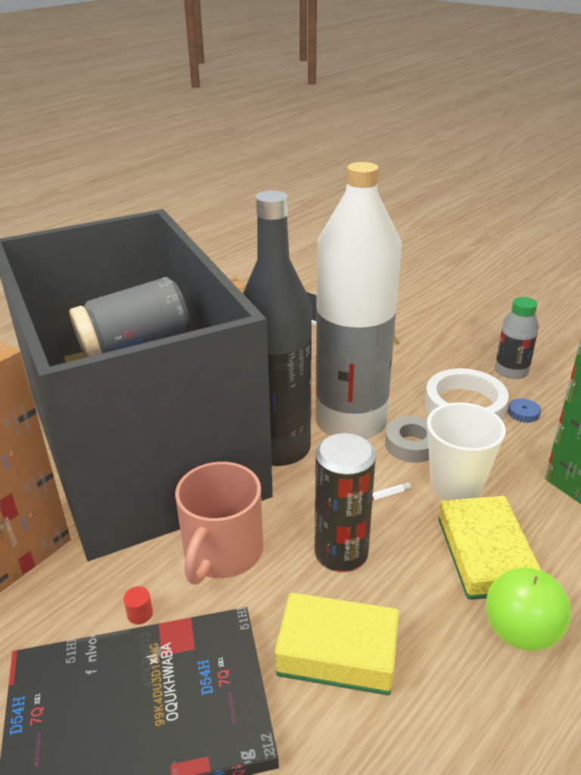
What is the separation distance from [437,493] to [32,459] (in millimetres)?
412

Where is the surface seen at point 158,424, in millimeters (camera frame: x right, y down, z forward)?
(-120, 34, 650)

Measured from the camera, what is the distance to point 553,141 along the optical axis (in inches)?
70.76

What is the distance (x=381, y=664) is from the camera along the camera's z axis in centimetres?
56.5

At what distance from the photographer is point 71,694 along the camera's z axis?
567 mm

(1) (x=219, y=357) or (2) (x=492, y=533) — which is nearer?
(1) (x=219, y=357)

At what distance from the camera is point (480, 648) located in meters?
0.615

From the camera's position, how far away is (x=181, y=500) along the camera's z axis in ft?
2.227

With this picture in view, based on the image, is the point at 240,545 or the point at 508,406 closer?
the point at 240,545

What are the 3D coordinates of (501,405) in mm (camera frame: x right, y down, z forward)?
(254, 21, 859)

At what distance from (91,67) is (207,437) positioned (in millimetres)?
2352

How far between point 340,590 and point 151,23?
341.3cm

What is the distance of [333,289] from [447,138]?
49.74 inches

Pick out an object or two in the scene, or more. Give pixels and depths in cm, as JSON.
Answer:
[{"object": "cup", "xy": [458, 463], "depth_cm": 71.7}, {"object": "bottle", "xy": [517, 339], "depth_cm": 91.2}]

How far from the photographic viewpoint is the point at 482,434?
0.765 m

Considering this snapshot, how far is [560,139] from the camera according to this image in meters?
1.812

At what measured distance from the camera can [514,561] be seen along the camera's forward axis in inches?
25.91

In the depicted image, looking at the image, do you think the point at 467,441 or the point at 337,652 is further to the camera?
the point at 467,441
